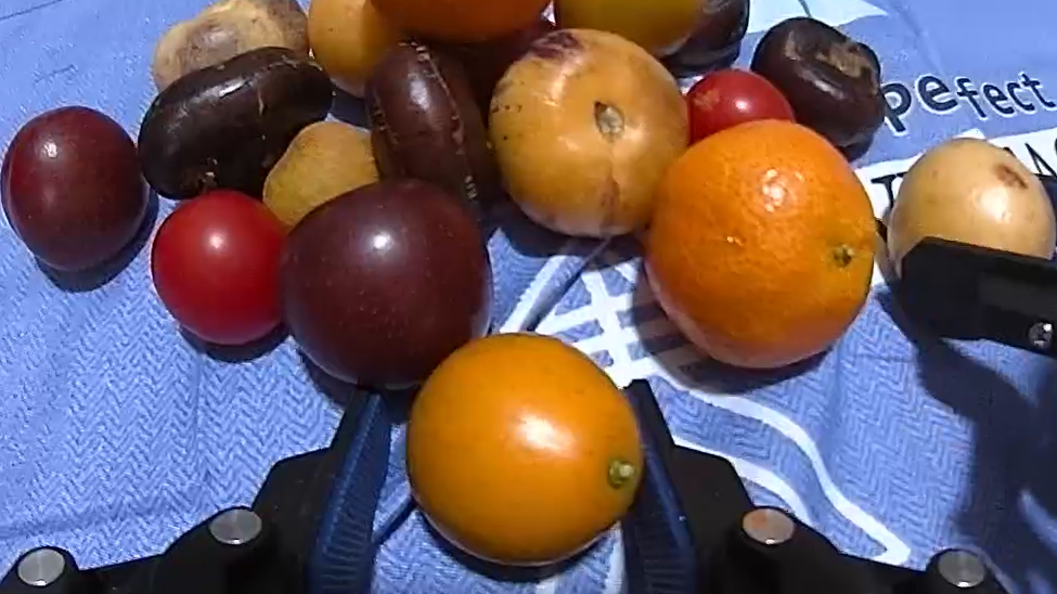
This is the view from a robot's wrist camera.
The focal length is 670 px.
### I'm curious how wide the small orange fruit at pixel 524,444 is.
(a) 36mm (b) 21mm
a

